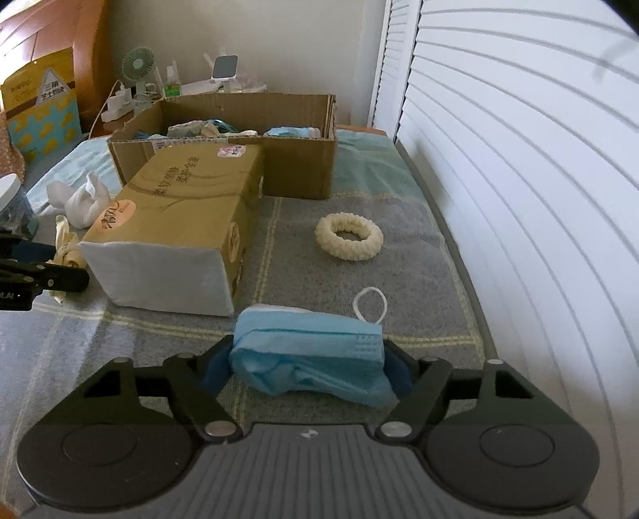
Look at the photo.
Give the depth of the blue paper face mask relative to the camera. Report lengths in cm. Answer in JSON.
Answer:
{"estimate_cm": 10.7}
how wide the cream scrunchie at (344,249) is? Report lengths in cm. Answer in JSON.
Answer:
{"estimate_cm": 4.7}
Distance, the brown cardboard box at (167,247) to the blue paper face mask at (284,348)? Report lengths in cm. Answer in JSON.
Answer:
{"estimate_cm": 8.0}
